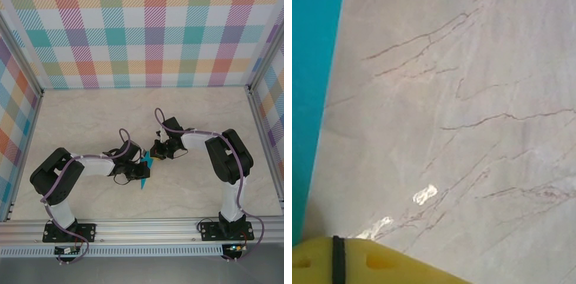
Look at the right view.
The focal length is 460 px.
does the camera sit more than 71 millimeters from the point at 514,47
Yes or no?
yes

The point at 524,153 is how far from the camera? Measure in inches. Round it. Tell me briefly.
The distance from the camera to the point at 524,153 is 6 inches.

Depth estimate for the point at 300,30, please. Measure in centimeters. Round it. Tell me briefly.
From the lens, the point at 300,30 is about 7 centimeters away.

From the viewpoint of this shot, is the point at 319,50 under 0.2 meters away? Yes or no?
yes

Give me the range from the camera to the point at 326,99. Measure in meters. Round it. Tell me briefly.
Seen from the camera, the point at 326,99 lies at a depth of 0.08 meters.

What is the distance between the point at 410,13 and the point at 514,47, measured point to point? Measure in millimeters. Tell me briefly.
Going straight from the point at 410,13 to the point at 514,47 covers 42 millimeters.

